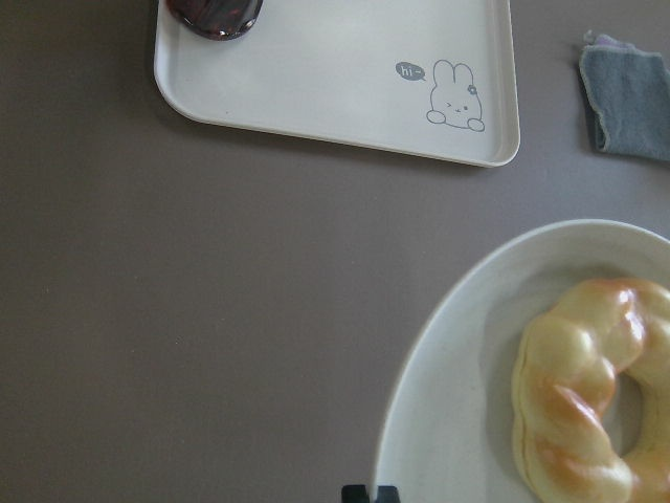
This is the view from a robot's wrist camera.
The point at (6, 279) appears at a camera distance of 28.1 centimetres.
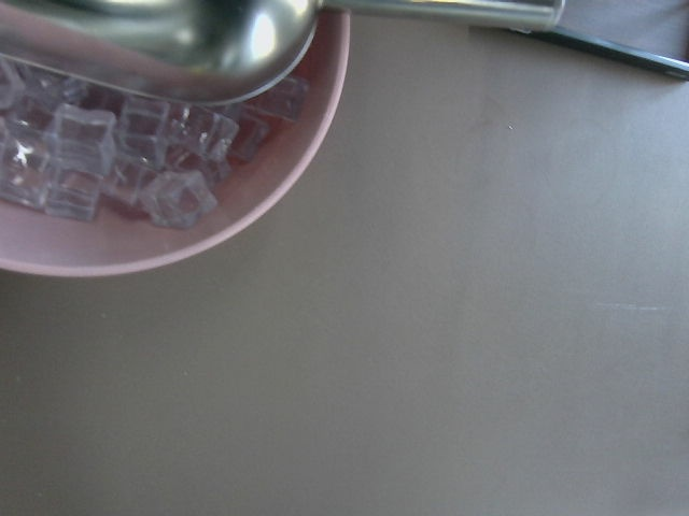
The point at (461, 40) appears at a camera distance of 33.0 centimetres.
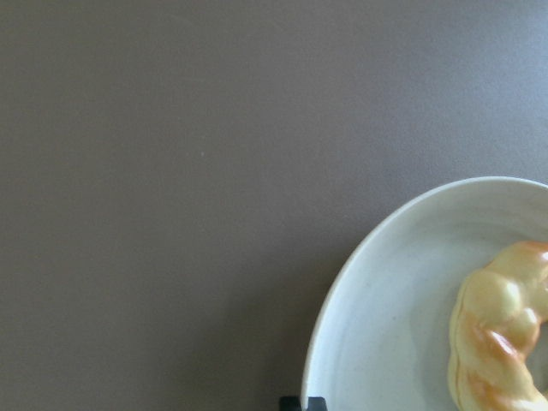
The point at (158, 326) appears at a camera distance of 15.2 centimetres.
